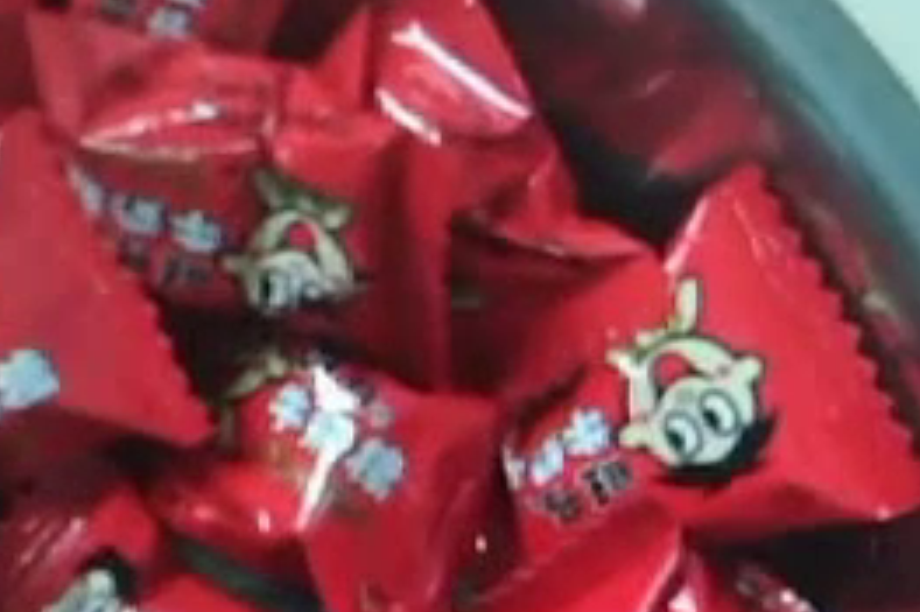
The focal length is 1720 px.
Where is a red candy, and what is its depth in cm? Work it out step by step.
Position in the image: (341, 480)
Edge pixels: (214, 447), (470, 542)
Size in the image = sqrt((470 - 214)**2 + (542 - 447)**2) = 273 px
True size ~ 2.3 cm
Distance = focal length * true size / size in the image = 1720 * 2.3 / 273 = 14.5 cm
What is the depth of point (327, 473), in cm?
14.2
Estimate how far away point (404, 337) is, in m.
0.141
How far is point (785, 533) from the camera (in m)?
0.148
